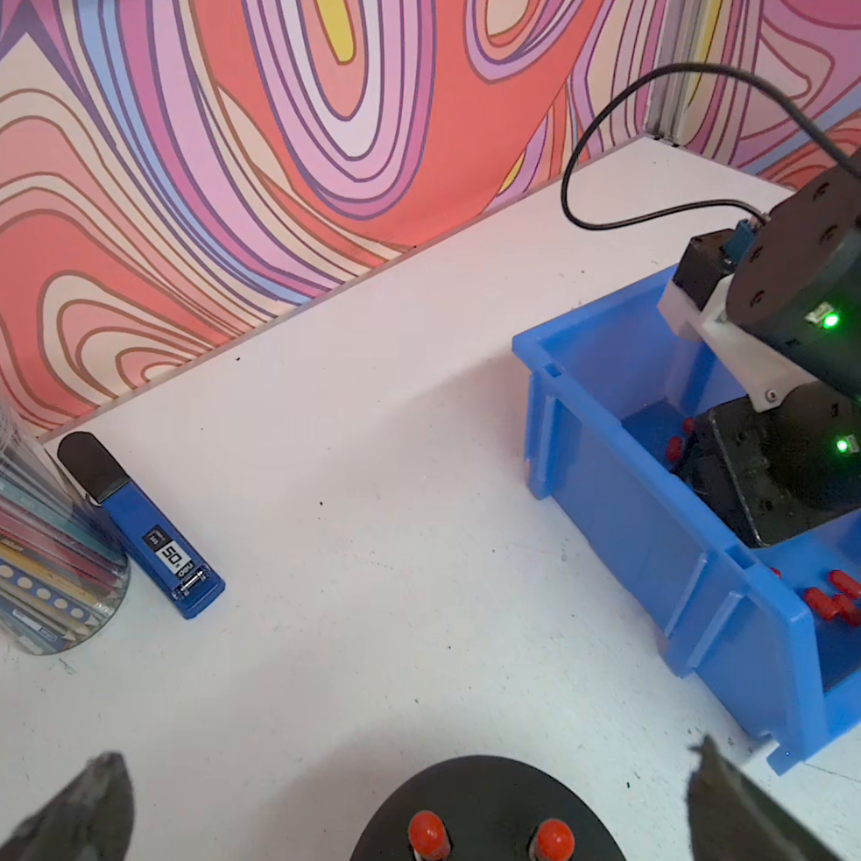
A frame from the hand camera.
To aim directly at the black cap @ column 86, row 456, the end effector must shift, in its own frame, down.
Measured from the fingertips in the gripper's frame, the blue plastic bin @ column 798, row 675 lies 16.6 cm to the right, 10.1 cm down and 11.8 cm forward.
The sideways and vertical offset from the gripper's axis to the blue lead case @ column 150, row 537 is 16.5 cm to the left and 13.2 cm down.
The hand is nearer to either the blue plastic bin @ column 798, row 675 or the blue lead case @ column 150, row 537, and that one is the blue plastic bin.
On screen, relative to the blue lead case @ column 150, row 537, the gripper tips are lower.
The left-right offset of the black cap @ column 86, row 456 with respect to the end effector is 22.2 cm to the left.
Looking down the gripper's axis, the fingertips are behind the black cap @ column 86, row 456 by 30.7 cm.
